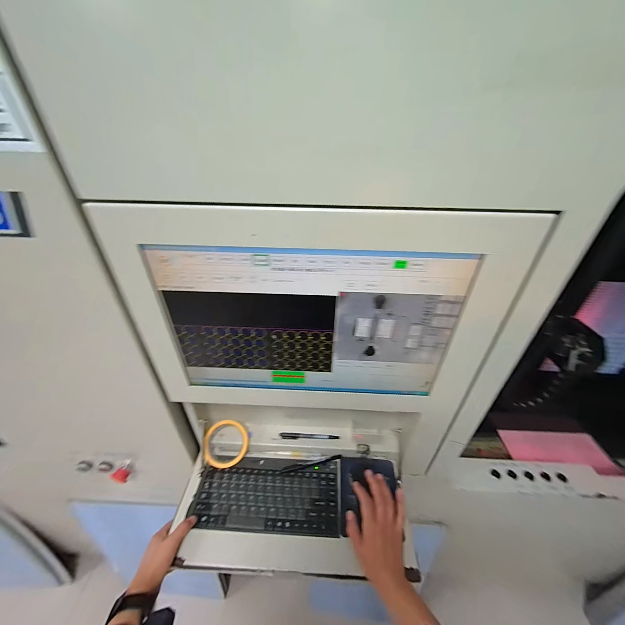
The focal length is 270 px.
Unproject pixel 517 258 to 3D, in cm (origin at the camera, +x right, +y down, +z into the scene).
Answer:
(24.7, -6.5, 32.1)

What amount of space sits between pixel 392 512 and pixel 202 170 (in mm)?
712

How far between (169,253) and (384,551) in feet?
1.837

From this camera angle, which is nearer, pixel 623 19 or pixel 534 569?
pixel 623 19

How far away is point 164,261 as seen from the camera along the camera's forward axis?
0.335 meters

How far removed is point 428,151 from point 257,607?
158.8 cm

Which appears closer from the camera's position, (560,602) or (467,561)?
(560,602)

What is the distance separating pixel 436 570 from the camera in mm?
1280

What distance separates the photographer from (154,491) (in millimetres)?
1265

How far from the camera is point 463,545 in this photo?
1.264m

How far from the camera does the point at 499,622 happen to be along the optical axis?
1.099 m

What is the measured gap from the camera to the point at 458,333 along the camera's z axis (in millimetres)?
380

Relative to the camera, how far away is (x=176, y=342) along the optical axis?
1.338 ft

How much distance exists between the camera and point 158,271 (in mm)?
343

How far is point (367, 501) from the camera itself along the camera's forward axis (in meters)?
0.487

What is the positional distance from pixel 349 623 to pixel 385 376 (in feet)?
3.602

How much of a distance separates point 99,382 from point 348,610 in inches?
50.60

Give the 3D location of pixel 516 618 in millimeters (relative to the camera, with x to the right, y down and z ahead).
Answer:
(817, 1221, 1069)

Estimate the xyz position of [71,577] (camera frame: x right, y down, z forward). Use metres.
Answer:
(-0.958, 1.053, 1.063)

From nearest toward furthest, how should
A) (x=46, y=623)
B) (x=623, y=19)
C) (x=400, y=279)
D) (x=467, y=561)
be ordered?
(x=400, y=279)
(x=623, y=19)
(x=46, y=623)
(x=467, y=561)

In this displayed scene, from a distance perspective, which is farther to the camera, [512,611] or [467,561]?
[467,561]

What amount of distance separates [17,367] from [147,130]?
37.24 inches

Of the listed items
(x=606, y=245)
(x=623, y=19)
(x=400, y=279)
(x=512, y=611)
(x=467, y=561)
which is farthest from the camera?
(x=467, y=561)
